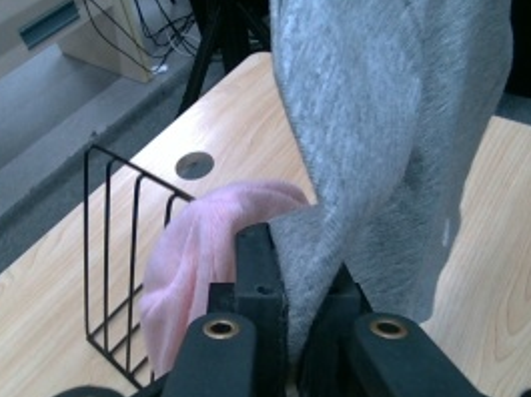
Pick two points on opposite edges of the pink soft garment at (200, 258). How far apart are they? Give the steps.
Physical size ≈ 11.8 cm
Edge pixels: (142, 328), (267, 180)
Size in pixels = √((267 − 142)² + (328 − 180)²) = 194 px
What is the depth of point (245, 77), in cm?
64.6
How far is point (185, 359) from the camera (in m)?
0.065
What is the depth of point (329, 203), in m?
0.084
